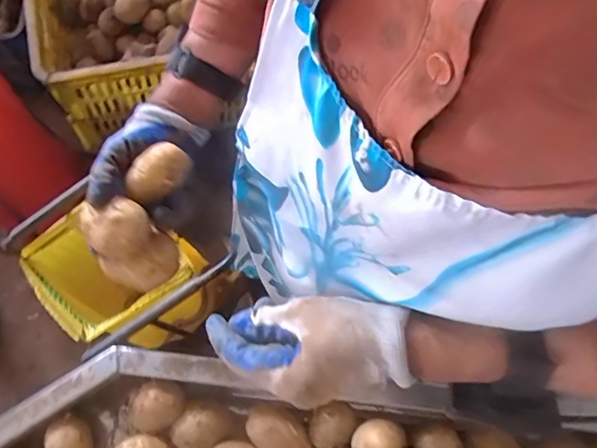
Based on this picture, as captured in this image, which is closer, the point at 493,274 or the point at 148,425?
the point at 493,274

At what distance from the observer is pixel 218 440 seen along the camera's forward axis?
1.545 ft

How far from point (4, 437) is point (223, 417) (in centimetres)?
22.5

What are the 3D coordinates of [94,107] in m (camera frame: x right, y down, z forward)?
(-0.427, -0.244, 0.956)

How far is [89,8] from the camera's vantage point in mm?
1063

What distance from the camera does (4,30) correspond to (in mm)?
1311

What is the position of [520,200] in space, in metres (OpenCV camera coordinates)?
(0.091, -0.010, 0.219)

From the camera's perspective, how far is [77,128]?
39.72 inches

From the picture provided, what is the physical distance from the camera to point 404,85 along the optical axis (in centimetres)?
22.0

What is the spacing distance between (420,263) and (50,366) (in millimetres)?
1319

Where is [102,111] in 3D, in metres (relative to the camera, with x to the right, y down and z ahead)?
(-0.419, -0.241, 0.975)

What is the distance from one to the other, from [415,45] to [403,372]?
0.209m

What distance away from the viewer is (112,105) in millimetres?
968

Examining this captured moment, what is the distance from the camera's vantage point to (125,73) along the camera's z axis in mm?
895

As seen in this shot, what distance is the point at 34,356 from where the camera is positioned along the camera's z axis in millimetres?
1270

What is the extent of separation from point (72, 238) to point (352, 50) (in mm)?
585

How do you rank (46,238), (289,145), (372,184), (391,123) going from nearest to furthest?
1. (391,123)
2. (372,184)
3. (289,145)
4. (46,238)

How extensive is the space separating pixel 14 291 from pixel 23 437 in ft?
3.316

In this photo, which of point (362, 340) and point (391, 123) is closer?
point (391, 123)

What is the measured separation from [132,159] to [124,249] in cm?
8.8

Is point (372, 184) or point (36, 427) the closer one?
point (372, 184)

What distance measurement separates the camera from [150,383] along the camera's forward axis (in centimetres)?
47.1

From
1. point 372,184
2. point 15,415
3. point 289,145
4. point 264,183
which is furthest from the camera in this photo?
point 15,415
